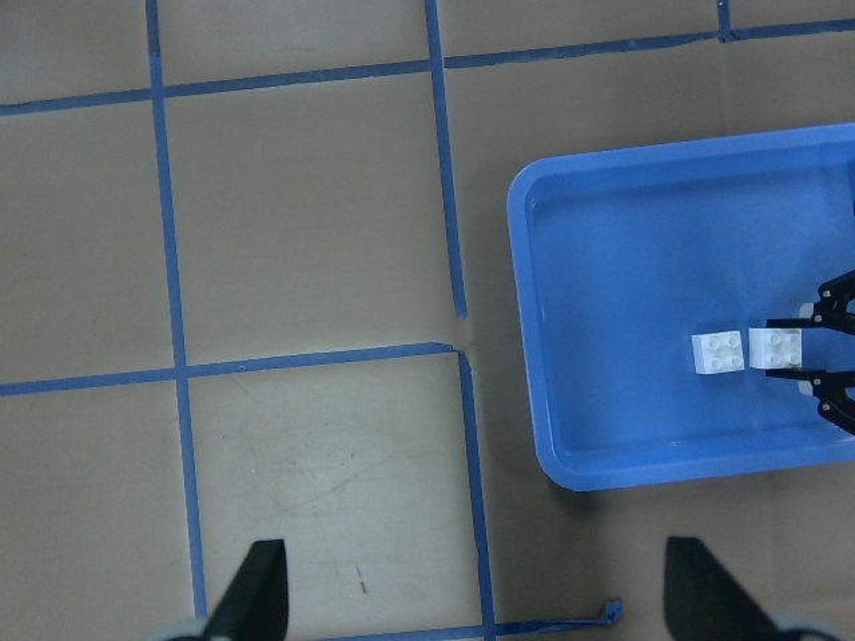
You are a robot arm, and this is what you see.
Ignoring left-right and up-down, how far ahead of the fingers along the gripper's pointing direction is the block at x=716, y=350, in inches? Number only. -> 13.5
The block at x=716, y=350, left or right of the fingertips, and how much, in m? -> right by 0.215
